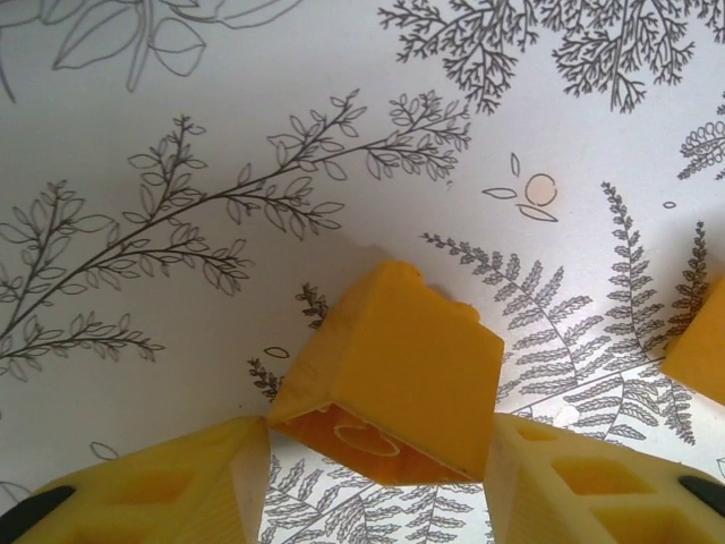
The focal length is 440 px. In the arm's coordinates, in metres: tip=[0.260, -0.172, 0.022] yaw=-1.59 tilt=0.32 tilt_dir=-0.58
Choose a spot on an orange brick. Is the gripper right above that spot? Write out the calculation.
Orange brick: pixel (391, 380)
Where the gripper would land: (374, 434)
Gap right in the image ≈ 0.000 m
Gap up in the image ≈ 0.020 m
Image right, in the arm's axes = (cos(yaw), sin(yaw)) = (cos(-1.59), sin(-1.59)) = (-0.019, -1.000)
Image up, in the arm's axes = (-sin(yaw), cos(yaw)) = (1.000, -0.019)
Move = gap right · image right + gap up · image up = 0.000 · (-0.019, -1.000) + 0.020 · (1.000, -0.019) = (0.020, 0.000) m
Target = tip + move = (0.260, -0.172) + (0.020, 0.000) = (0.280, -0.172) m
Length of the move = √(0.020² + 0.000²) = 0.02000 m
Lined up (within 0.02 m)? 0.02000 ≥ 0.02, so no
